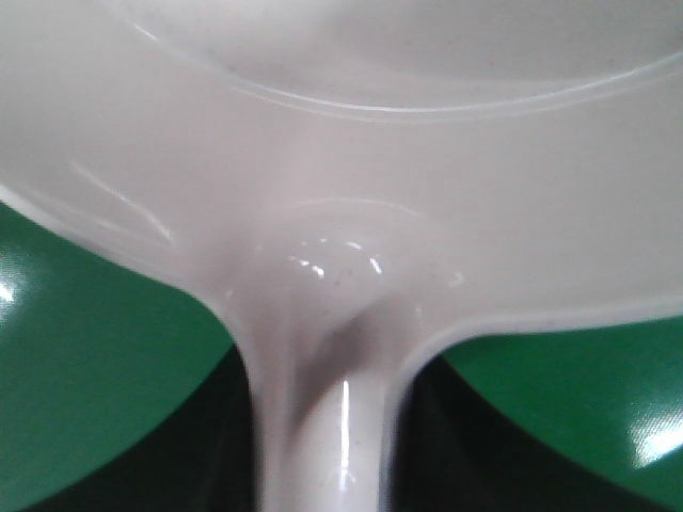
The range from the camera to the surface at (95, 132) is 0.108 m.
Between the surface at (233, 434) and the surface at (437, 230), the greater distance from the camera belongs to the surface at (437, 230).
Seen from the camera, the surface at (518, 147) lies at a depth of 0.111 m.
